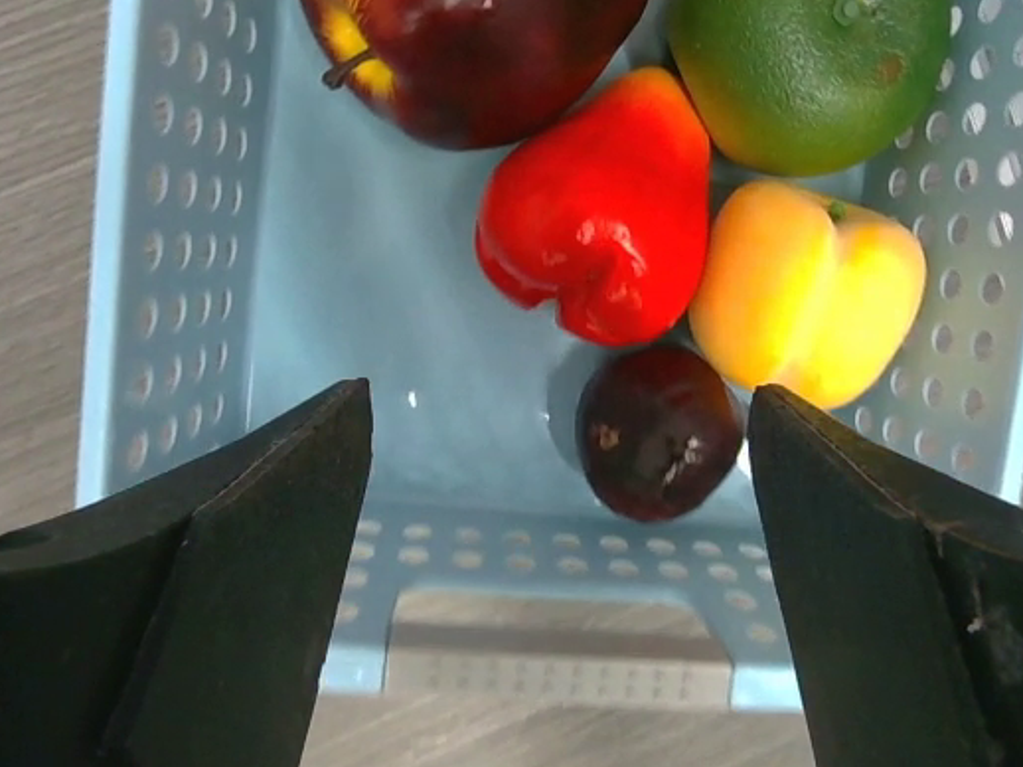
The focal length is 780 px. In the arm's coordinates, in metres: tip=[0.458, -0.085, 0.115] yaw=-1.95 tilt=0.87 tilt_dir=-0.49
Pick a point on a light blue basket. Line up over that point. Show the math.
Light blue basket: at (184, 222)
Going straight down, the gripper lands at: (522, 359)
Gap right in the image ≈ -0.080 m
Gap up in the image ≈ 0.037 m
Image right, in the arm's axes = (cos(yaw), sin(yaw)) = (cos(-1.95), sin(-1.95)) = (-0.370, -0.929)
Image up, in the arm's axes = (-sin(yaw), cos(yaw)) = (0.929, -0.370)
Move = gap right × image right + gap up × image up = -0.080 × (-0.370, -0.929) + 0.037 × (0.929, -0.370) = (0.064, 0.061) m
Target = tip + move = (0.458, -0.085) + (0.064, 0.061) = (0.522, -0.024) m
Distance to move = √(0.064² + 0.061²) = 0.088 m
Lined up already (within 0.02 m)? 0.088 ≥ 0.02, so no
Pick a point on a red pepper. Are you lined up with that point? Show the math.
Red pepper: at (599, 210)
Going straight down, the gripper lands at: (522, 359)
Gap right in the image ≈ 0.015 m
Gap up in the image ≈ 0.041 m
Image right, in the arm's axes = (cos(yaw), sin(yaw)) = (cos(-1.95), sin(-1.95)) = (-0.370, -0.929)
Image up, in the arm's axes = (-sin(yaw), cos(yaw)) = (0.929, -0.370)
Move = gap right × image right + gap up × image up = 0.015 × (-0.370, -0.929) + 0.041 × (0.929, -0.370) = (0.033, -0.029) m
Target = tip + move = (0.458, -0.085) + (0.033, -0.029) = (0.491, -0.114) m
Distance to move = √(0.033² + (-0.029)²) = 0.044 m
Lined up (within 0.02 m)? 0.044 ≥ 0.02, so no
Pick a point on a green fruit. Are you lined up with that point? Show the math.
Green fruit: at (810, 28)
Going straight down, the gripper lands at: (522, 359)
Gap right in the image ≈ 0.069 m
Gap up in the image ≈ 0.088 m
Image right, in the arm's axes = (cos(yaw), sin(yaw)) = (cos(-1.95), sin(-1.95)) = (-0.370, -0.929)
Image up, in the arm's axes = (-sin(yaw), cos(yaw)) = (0.929, -0.370)
Move = gap right × image right + gap up × image up = 0.069 × (-0.370, -0.929) + 0.088 × (0.929, -0.370) = (0.056, -0.097) m
Target = tip + move = (0.458, -0.085) + (0.056, -0.097) = (0.514, -0.182) m
Distance to move = √(0.056² + (-0.097)²) = 0.112 m
Lined up (within 0.02 m)? 0.112 ≥ 0.02, so no
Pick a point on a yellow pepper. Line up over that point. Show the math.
Yellow pepper: at (810, 283)
Going straight down, the gripper lands at: (522, 359)
Gap right in the image ≈ 0.070 m
Gap up in the image ≈ 0.024 m
Image right, in the arm's axes = (cos(yaw), sin(yaw)) = (cos(-1.95), sin(-1.95)) = (-0.370, -0.929)
Image up, in the arm's axes = (-sin(yaw), cos(yaw)) = (0.929, -0.370)
Move = gap right × image right + gap up × image up = 0.070 × (-0.370, -0.929) + 0.024 × (0.929, -0.370) = (-0.004, -0.074) m
Target = tip + move = (0.458, -0.085) + (-0.004, -0.074) = (0.454, -0.159) m
Distance to move = √((-0.004)² + (-0.074)²) = 0.074 m
Lined up already (within 0.02 m)? 0.074 ≥ 0.02, so no
